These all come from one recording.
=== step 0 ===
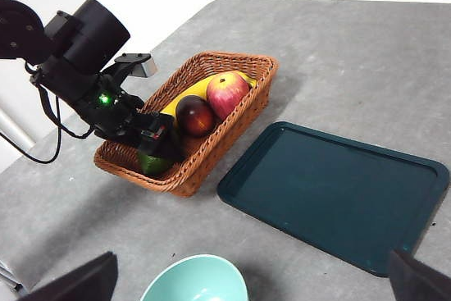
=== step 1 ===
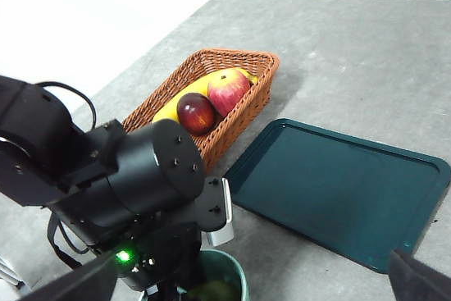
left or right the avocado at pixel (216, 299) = left
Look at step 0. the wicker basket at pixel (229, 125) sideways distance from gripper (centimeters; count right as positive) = -3
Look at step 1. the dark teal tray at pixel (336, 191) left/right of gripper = right
